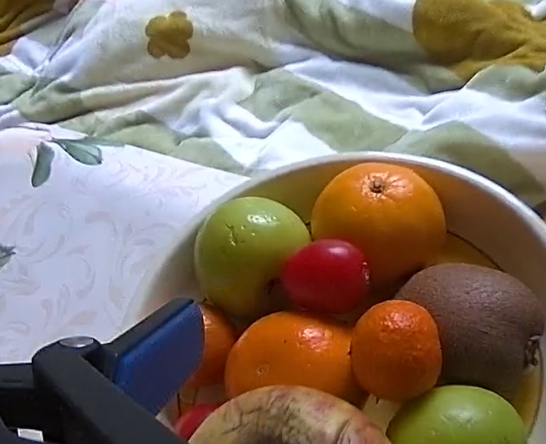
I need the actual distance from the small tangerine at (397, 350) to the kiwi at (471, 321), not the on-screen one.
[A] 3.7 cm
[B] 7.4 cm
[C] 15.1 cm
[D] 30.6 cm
[A]
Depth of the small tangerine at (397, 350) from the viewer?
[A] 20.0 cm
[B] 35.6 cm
[A]
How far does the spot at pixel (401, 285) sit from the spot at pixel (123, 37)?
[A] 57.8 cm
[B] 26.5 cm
[A]
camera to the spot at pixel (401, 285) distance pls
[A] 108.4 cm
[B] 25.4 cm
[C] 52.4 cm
[B]
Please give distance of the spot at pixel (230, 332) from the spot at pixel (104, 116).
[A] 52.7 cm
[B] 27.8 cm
[A]
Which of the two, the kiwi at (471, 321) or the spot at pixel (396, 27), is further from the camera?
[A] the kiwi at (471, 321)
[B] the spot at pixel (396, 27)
[B]
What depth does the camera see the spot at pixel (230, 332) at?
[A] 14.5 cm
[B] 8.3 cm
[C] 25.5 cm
[C]
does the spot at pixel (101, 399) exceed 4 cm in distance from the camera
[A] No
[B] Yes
[B]
